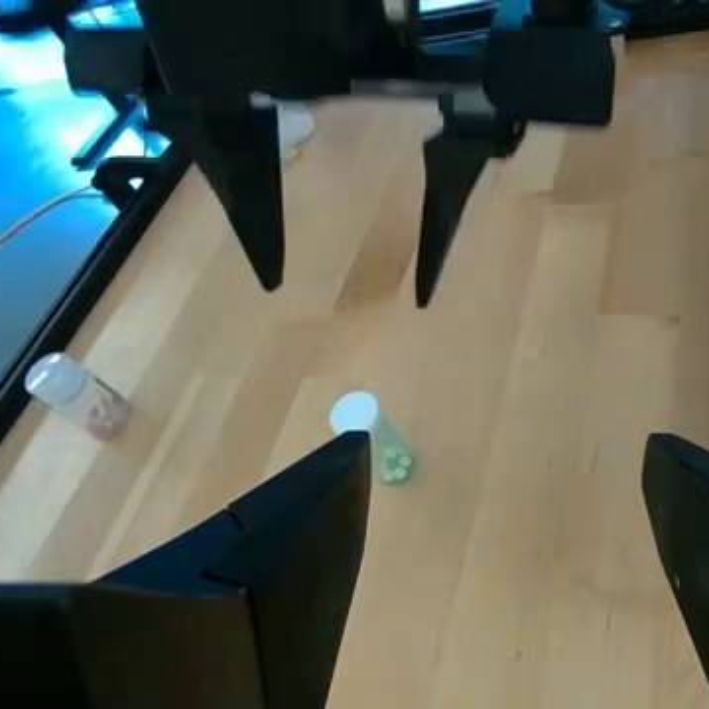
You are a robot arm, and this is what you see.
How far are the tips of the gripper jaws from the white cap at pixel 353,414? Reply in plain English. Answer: My estimate: 0.222 meters.
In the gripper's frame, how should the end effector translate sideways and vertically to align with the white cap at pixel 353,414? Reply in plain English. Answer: Move the gripper 0.059 meters left and 0.081 meters down.
